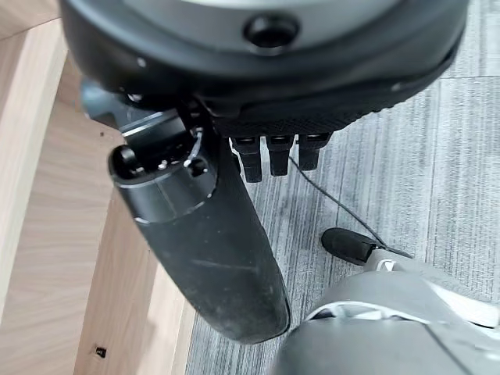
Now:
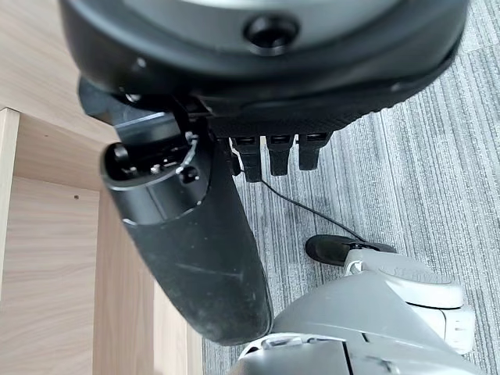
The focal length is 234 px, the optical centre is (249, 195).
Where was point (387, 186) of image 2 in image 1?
[423, 195]
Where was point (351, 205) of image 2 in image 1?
[379, 206]
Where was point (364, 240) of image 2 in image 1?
[383, 243]
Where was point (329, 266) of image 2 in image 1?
[340, 261]
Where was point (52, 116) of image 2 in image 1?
hidden
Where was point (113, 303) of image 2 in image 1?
[119, 246]
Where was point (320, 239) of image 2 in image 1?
[339, 232]
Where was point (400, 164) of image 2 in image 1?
[443, 176]
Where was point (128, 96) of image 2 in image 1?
on the gripper
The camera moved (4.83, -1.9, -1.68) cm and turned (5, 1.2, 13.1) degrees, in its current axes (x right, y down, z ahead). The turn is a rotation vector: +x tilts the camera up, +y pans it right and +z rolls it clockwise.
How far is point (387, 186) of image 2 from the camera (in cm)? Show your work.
In image 1: (423, 195)
Lens distortion: small
With the camera's turn undone = (423, 195) rotated by (-5, -1.2, -13.1) degrees = (413, 177)
Shift in x = 413 − 387 = 26 px
Pixels from centre = 413 − 249 = 164 px
Depth = (focal length × move right − pixels from centre × move ahead) ÷ shift = (234 × 4.83 − 164 × (-1.68)) ÷ 26 = (1130.22 − (-275.52)) ÷ 26 = 1405.74 ÷ 26 = 54.1 cm
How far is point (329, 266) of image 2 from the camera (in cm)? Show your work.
In image 1: (340, 261)
Lens distortion: small
With the camera's turn undone = (340, 261) rotated by (-5, -1.2, -13.1) degrees = (352, 260)
Shift in x = 352 − 329 = 23 px
Pixels from centre = 352 − 249 = 103 px
Depth = (focal length × move right − pixels from centre × move ahead) ÷ shift = (234 × 4.83 − 103 × (-1.68)) ÷ 23 = (1130.22 − (-173.04)) ÷ 23 = 1303.26 ÷ 23 = 56.7 cm
